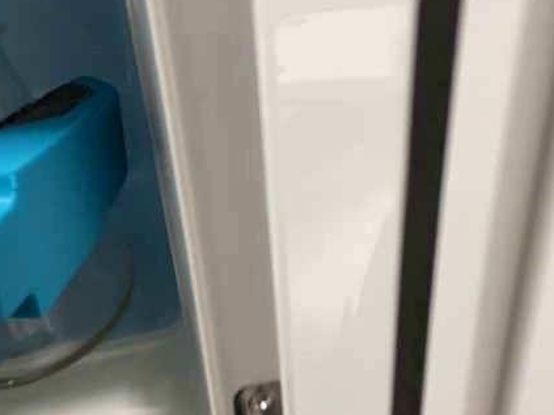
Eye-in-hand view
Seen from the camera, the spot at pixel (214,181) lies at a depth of 3.9 in.
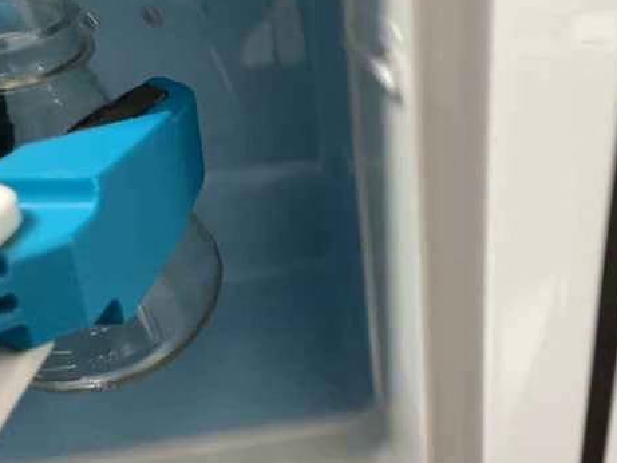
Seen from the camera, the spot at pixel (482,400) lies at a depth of 5.9 in.
